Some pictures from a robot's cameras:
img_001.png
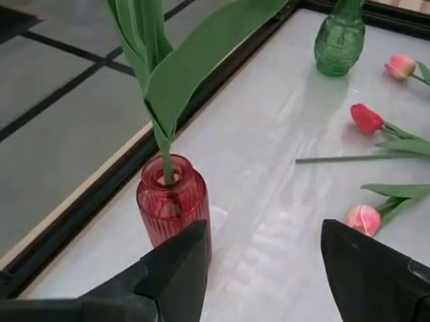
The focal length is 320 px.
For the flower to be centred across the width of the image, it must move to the left.
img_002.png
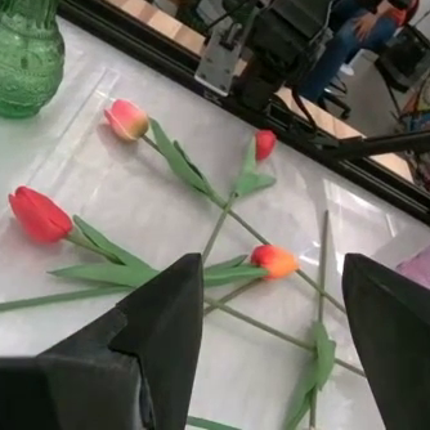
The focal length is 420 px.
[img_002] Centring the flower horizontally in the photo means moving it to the right.
